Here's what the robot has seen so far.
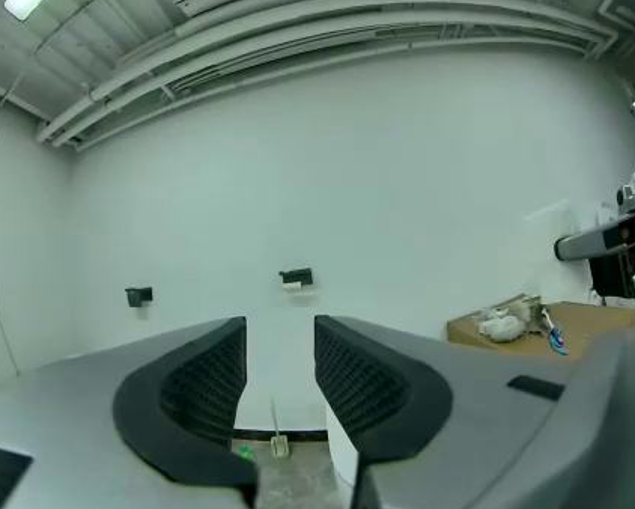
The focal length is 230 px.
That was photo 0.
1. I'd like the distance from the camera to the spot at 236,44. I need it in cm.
Around 103 cm
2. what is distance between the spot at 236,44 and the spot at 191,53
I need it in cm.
Around 37 cm
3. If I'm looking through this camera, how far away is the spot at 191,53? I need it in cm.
Around 105 cm
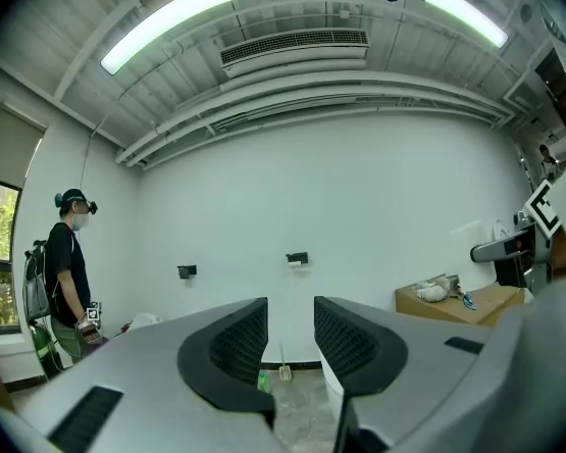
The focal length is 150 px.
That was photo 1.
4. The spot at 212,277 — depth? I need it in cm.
Around 147 cm
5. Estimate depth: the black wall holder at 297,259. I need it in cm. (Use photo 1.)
Around 132 cm
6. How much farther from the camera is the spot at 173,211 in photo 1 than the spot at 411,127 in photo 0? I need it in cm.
34 cm
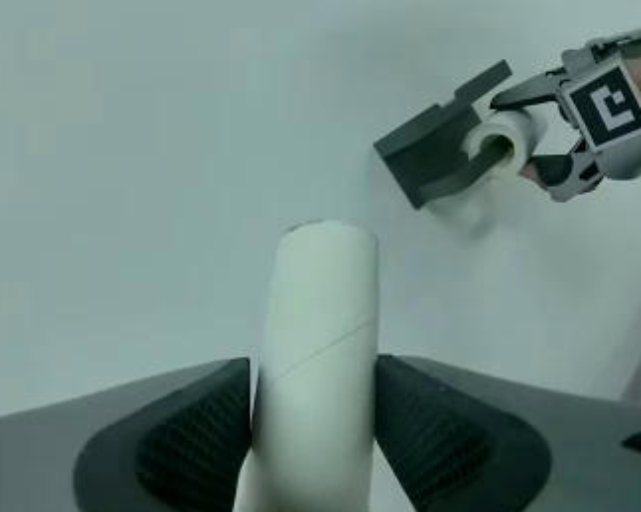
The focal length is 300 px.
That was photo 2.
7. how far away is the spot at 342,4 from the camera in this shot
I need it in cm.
Around 31 cm
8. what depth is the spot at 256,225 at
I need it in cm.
Around 32 cm
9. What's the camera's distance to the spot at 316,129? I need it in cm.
Around 32 cm
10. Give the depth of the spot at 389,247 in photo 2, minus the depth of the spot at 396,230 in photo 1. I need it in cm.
-86 cm
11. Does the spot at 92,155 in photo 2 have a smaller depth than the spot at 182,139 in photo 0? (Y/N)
Y
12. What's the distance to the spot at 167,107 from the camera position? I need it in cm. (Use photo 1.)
Around 137 cm
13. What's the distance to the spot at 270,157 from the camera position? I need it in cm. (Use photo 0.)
Around 139 cm
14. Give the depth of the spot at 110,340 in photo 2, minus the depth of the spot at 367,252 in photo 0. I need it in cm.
-106 cm
